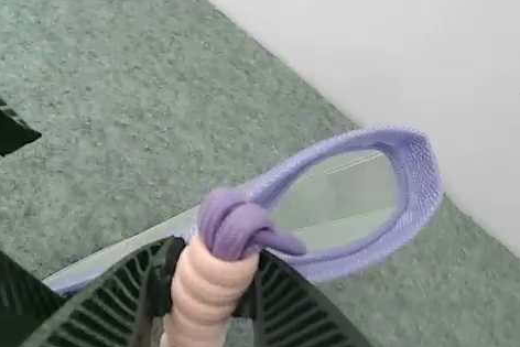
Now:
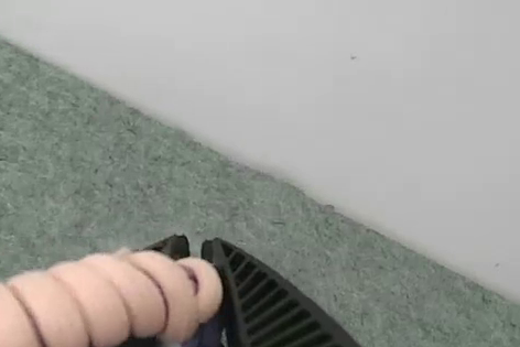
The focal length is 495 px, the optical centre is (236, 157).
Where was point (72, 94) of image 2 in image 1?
[292, 83]
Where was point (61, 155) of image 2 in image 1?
[283, 123]
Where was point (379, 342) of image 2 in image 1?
[497, 327]
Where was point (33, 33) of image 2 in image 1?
[276, 37]
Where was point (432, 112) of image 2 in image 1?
out of view
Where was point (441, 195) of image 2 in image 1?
out of view
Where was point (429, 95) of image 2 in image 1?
out of view
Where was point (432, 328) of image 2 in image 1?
out of view
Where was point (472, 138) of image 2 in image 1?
out of view
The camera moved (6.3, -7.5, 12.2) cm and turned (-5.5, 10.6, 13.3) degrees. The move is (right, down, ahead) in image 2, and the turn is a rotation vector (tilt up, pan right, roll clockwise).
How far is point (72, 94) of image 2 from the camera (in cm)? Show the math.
In image 1: (292, 83)
Lens distortion: small
Corrected for the turn = (292, 83) rotated by (5.5, -10.6, -13.3) degrees = (177, 33)
Parallax in x = 177 − 72 = 105 px
Pixels from centre = 177 − 236 = -59 px
Depth = (focal length × move right − pixels from centre × move ahead) / parallax = (495 × 6.3 − (-59) × 12.2) / 105 = (3118.5 − (-719.8)) / 105 = 3838.3 / 105 = 36.6 cm
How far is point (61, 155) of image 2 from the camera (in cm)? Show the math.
In image 1: (283, 123)
Lens distortion: small
Corrected for the turn = (283, 123) rotated by (5.5, -10.6, -13.3) degrees = (177, 76)
Parallax in x = 177 − 61 = 116 px
Pixels from centre = 177 − 236 = -59 px
Depth = (focal length × move right − pixels from centre × move ahead) / parallax = (495 × 6.3 − (-59) × 12.2) / 116 = (3118.5 − (-719.8)) / 116 = 3838.3 / 116 = 33.1 cm
